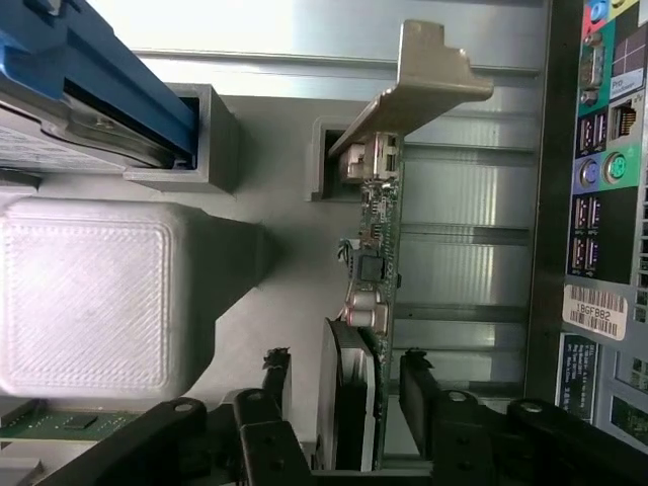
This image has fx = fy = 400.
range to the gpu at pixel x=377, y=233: 5.1 inches.
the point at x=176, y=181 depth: 6.1 inches.
